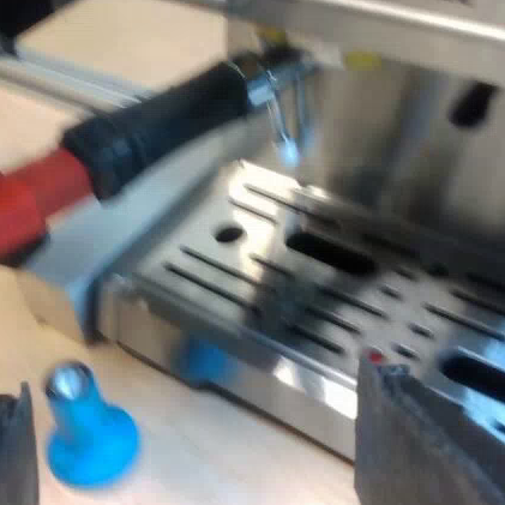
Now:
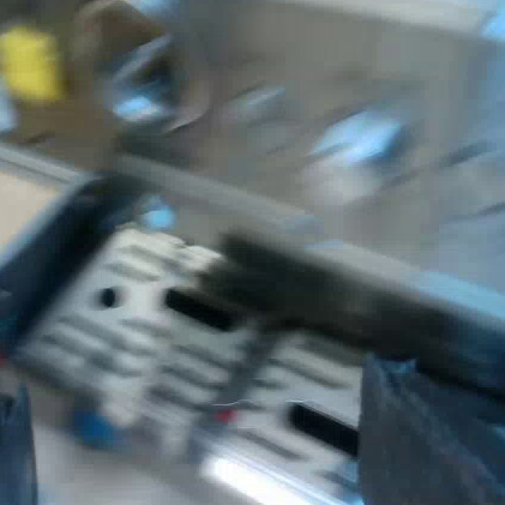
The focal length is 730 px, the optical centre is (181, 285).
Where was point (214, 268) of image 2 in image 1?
[348, 209]
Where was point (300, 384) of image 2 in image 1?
[459, 334]
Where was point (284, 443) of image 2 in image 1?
[446, 395]
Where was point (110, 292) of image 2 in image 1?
[230, 227]
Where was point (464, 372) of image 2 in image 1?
out of view
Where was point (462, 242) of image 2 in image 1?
out of view
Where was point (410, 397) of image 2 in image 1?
on the gripper
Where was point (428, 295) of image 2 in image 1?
out of view
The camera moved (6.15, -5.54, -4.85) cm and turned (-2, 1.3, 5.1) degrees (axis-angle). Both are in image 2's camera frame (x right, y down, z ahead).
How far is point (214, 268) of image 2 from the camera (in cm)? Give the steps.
In image 1: (348, 209)
Lens distortion: small
With the camera's turn undone = (348, 209) rotated by (2, -1.3, -5.1) degrees = (323, 170)
Parallax in x = 323 − 214 = 109 px
Pixels from centre = 323 − 181 = 142 px
Depth = (focal length × move right − pixels from centre × move ahead) ÷ parallax = (730 × 6.15 − 142 × (-4.85)) ÷ 109 = (4489.5 − (-688.7)) ÷ 109 = 5178.2 ÷ 109 = 47.5 cm
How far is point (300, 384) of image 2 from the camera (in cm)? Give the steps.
In image 1: (459, 334)
Lens distortion: small
With the camera's turn undone = (459, 334) rotated by (2, -1.3, -5.1) degrees = (442, 284)
Parallax in x = 442 − 300 = 142 px
Pixels from centre = 442 − 181 = 261 px
Depth = (focal length × move right − pixels from centre × move ahead) ÷ parallax = (730 × 6.15 − 261 × (-4.85)) ÷ 142 = (4489.5 − (-1265.85)) ÷ 142 = 5755.35 ÷ 142 = 40.5 cm
